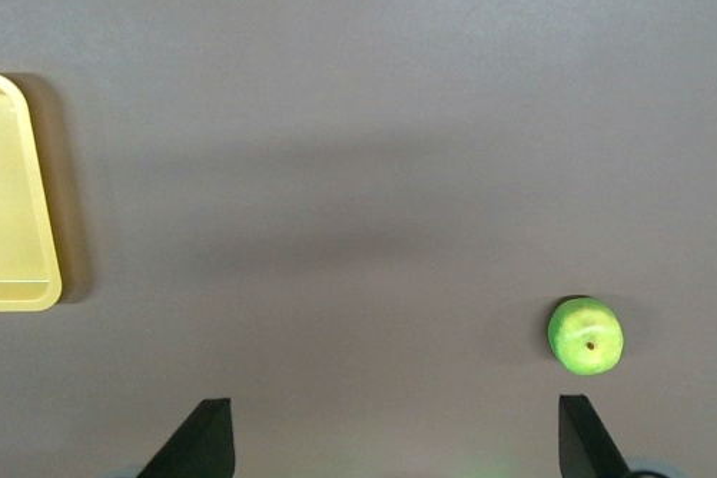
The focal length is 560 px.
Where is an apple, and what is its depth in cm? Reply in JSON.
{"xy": [583, 331], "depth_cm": 58.4}
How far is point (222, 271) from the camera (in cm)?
63.9
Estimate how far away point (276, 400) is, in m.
0.684
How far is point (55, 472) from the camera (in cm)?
72.0
